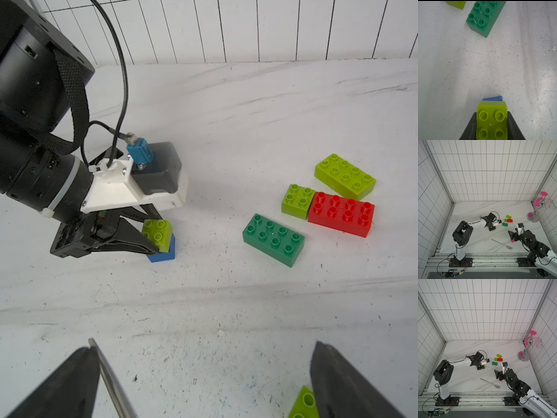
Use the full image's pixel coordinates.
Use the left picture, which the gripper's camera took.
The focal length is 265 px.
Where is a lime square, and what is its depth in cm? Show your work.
Position in the image: (297, 200)
Opposite edges: (292, 215), (302, 186)
Size in the image = sqrt((302 - 292)**2 + (215 - 186)**2) = 31 px
Actual size ~ 3.7 cm
Distance from the camera = focal length * actual size / size in the image = 265 * 3.7 / 31 = 31.6 cm
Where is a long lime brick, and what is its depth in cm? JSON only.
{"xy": [345, 177], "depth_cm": 33.0}
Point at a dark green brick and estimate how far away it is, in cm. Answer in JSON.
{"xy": [273, 239], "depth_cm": 30.2}
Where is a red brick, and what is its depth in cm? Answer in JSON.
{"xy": [341, 214], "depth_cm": 30.4}
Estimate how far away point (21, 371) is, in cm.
29.6
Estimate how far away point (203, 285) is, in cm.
31.0
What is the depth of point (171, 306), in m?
0.303
